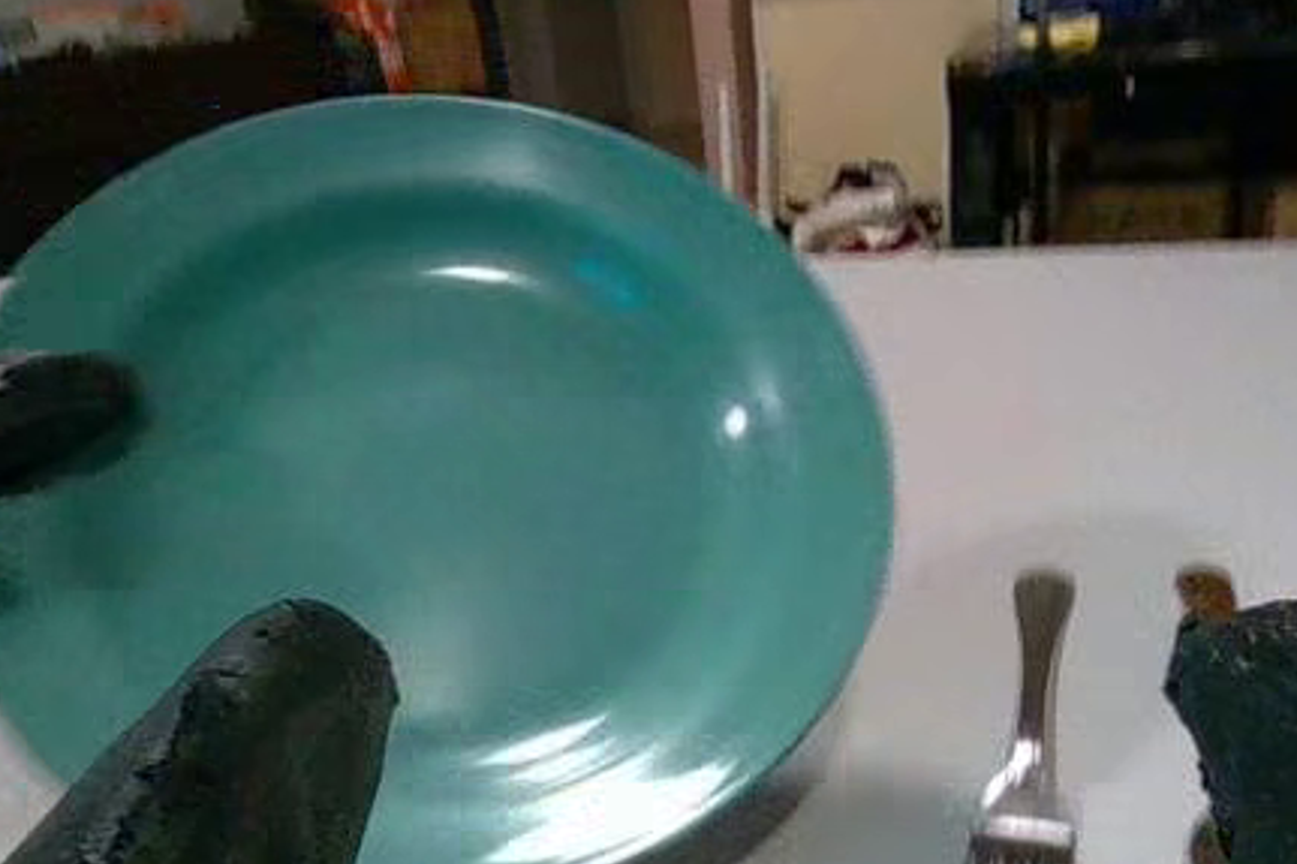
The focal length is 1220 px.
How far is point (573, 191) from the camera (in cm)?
33.8
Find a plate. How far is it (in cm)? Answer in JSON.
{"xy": [498, 389], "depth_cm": 33.3}
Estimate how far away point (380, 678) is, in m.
0.099
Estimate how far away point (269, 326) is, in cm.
32.3
